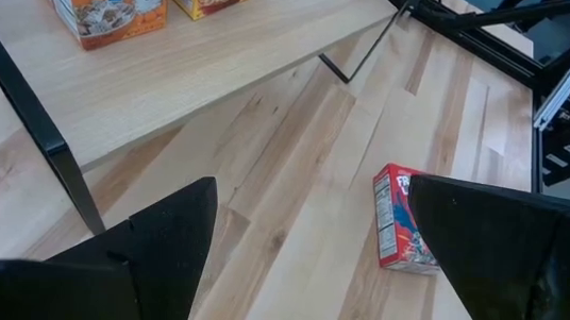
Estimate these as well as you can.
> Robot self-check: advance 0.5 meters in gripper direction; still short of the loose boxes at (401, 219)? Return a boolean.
false
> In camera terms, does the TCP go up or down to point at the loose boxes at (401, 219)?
down
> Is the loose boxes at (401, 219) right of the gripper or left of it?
right
